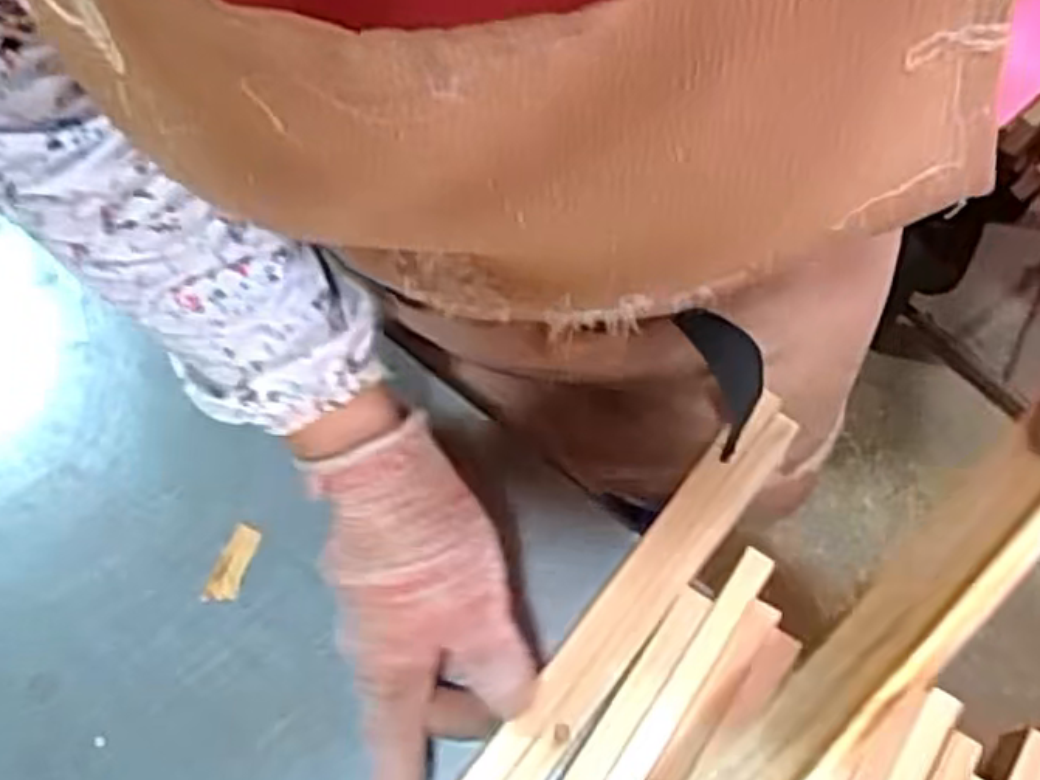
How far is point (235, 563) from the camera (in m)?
0.529
